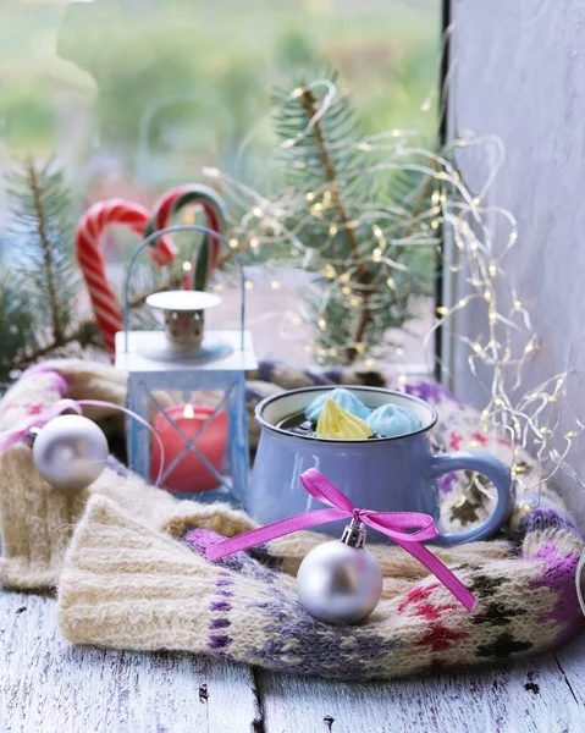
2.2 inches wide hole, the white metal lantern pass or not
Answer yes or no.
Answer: No
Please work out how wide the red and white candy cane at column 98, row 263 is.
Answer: I'd say 2.4 inches.
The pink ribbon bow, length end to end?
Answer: Probably 5.0 inches.
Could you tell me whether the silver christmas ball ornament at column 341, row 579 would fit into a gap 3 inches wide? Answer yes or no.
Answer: Yes
